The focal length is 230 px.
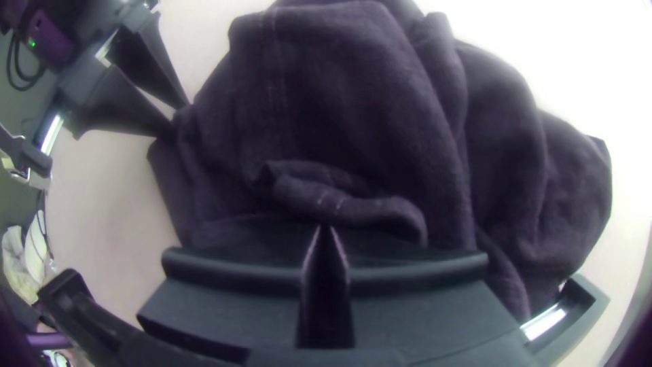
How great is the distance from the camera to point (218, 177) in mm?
126

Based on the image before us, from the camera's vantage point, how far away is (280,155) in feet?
0.38

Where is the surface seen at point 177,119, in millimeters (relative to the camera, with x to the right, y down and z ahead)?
(-107, -26, 141)

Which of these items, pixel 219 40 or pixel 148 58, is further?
pixel 219 40

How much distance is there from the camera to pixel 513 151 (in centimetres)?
11.7

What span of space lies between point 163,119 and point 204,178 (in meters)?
0.06

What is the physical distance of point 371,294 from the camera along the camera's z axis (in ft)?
0.12

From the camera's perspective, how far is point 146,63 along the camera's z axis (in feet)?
0.39

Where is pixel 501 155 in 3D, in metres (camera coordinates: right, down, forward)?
(0.114, 0.000, 0.121)

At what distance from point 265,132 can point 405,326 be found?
0.11 m

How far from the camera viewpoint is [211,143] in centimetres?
12.5

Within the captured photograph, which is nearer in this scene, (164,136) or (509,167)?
(509,167)

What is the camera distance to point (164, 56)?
12.9cm

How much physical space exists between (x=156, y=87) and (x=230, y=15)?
0.10 m

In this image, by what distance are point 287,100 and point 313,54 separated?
28mm

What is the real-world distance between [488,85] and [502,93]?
0.45 inches

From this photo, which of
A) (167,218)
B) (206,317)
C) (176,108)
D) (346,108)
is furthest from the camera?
(176,108)

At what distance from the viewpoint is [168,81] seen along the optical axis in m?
0.14

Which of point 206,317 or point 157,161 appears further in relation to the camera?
point 157,161

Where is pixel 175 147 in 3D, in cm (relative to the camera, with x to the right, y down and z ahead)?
(-10.7, -0.6, 14.0)

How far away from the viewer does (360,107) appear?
0.11 meters

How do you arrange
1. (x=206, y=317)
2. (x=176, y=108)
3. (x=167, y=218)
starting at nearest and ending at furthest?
1. (x=206, y=317)
2. (x=167, y=218)
3. (x=176, y=108)

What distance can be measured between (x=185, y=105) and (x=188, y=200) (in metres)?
0.07
